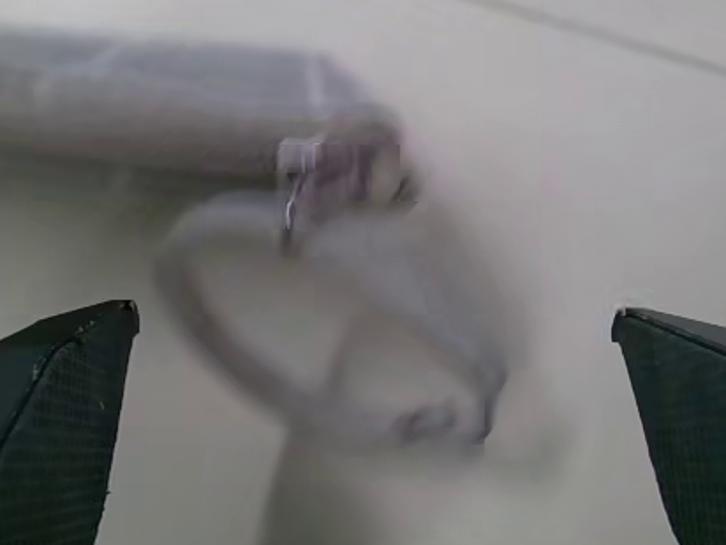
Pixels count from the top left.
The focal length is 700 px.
Query: Ranking point (87, 492) and point (326, 429) by distance from the camera, which comes out farther?
Result: point (326, 429)
Query: Say whether point (712, 330) is located less than 100 millimetres from the camera that shot this.
Result: yes
Query: how far between point (712, 330) and point (326, 429)
Result: 74 millimetres
Query: Say the depth of point (348, 445).
Result: 136 millimetres
Query: How much is the distance from point (66, 408) to point (725, 378)?
Result: 70 millimetres
Query: Guess how far point (725, 378) is from the lens.
Result: 77 millimetres
Query: Guess how far point (66, 408) is from the lens.
Result: 71 millimetres
Query: Range to point (695, 484)?
Result: 81 millimetres
